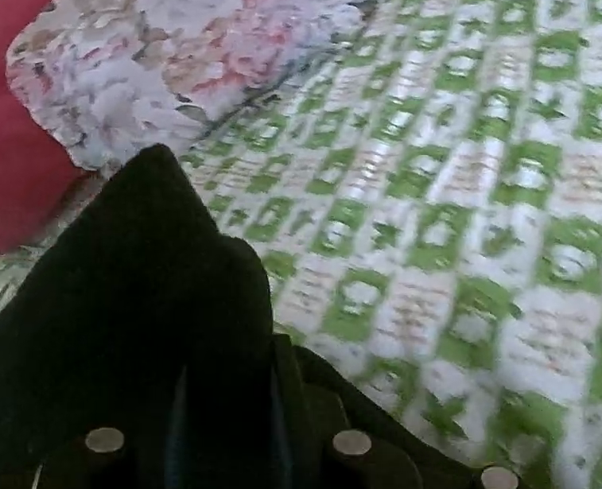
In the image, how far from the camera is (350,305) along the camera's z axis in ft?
0.910

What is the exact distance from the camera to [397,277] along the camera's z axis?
26.8 cm

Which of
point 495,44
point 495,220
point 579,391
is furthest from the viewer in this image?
point 495,44

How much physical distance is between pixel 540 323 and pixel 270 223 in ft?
0.755

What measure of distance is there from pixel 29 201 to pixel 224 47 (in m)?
0.324

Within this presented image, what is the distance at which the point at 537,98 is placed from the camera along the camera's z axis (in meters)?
0.276

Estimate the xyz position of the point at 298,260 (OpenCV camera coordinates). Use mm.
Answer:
(-2, 11, 331)

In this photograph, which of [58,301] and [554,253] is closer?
[58,301]

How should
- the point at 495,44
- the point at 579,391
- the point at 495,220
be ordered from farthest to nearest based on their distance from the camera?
the point at 495,44 > the point at 495,220 > the point at 579,391

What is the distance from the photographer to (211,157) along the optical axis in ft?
1.735

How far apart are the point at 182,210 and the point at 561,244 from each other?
0.605ft

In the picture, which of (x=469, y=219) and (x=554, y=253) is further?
(x=469, y=219)

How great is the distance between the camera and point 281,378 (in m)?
0.108

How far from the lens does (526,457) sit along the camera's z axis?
0.161 metres

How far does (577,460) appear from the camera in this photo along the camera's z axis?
145mm

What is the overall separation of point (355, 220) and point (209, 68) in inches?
11.25

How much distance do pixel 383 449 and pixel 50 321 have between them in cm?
9.0

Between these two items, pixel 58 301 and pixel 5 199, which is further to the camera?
pixel 5 199

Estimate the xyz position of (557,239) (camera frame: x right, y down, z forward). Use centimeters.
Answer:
(12.7, -0.1, 21.8)

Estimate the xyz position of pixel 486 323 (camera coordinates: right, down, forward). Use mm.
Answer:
(86, 36, 213)

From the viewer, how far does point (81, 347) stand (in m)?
0.115

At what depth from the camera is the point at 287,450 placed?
0.087 meters

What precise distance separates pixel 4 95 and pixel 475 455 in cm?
64.9
